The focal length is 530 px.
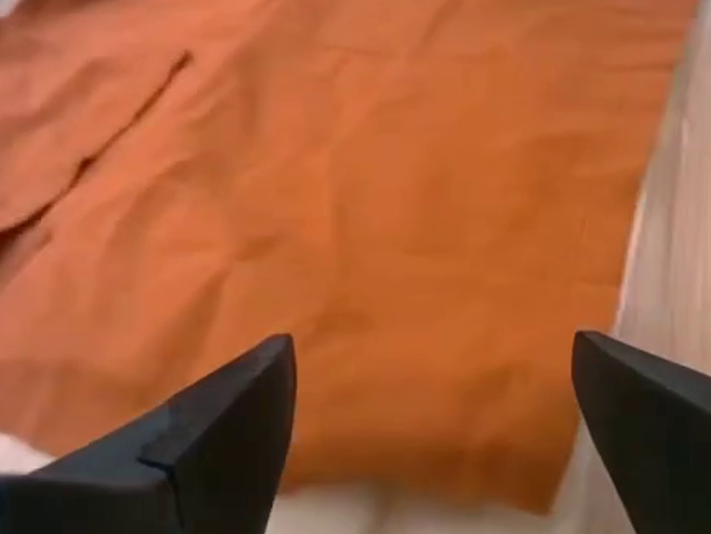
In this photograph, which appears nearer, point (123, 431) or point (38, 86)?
point (123, 431)

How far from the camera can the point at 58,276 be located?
20.7cm

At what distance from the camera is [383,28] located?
263 millimetres

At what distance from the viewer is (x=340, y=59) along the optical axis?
256 millimetres

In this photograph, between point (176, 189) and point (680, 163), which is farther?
point (176, 189)

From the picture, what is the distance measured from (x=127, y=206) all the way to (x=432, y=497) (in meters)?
0.166

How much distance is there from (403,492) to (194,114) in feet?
0.633

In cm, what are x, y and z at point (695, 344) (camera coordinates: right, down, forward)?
(9.1, 2.1, 13.7)

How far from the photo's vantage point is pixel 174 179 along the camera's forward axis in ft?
0.739

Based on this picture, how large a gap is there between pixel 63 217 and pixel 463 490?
196 mm

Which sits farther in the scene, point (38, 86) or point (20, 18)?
point (20, 18)

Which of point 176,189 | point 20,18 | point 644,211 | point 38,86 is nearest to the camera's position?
point 644,211

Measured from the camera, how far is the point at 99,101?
0.940 ft

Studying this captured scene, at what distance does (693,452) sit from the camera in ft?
0.223

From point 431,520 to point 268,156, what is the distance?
0.155m

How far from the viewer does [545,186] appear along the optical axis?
179mm

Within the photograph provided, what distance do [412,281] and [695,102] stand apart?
0.427 ft

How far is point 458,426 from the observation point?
133mm

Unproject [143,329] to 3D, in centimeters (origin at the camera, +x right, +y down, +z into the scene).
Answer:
(-7.0, 2.1, 18.1)

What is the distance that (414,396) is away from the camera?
0.463ft

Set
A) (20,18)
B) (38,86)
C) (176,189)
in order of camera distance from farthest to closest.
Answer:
(20,18), (38,86), (176,189)

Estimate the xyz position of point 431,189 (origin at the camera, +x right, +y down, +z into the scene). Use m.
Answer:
(0.027, -0.028, 0.189)

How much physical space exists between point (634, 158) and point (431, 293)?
0.086 meters
